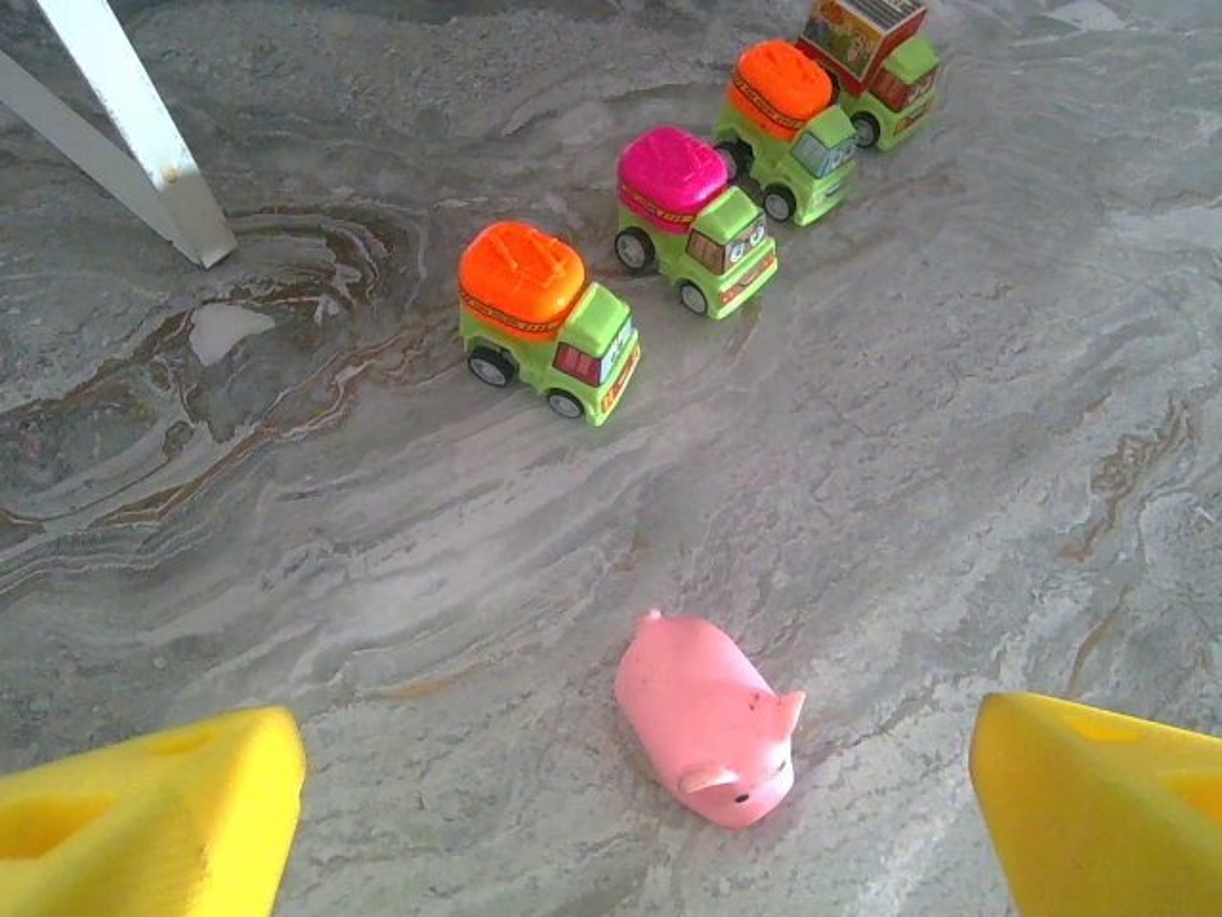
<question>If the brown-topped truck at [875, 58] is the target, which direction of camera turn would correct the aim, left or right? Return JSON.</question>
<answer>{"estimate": "right"}</answer>
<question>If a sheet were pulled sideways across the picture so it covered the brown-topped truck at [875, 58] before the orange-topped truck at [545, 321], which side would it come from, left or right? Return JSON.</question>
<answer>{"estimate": "right"}</answer>
